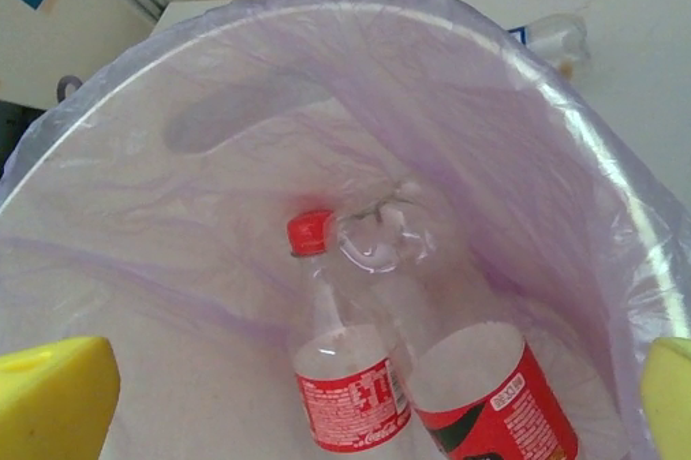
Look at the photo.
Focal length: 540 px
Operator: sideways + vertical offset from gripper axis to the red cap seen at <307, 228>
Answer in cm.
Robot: 3.9 cm left; 8.9 cm down
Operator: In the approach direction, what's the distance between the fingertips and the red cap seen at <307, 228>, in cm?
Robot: about 18.3 cm
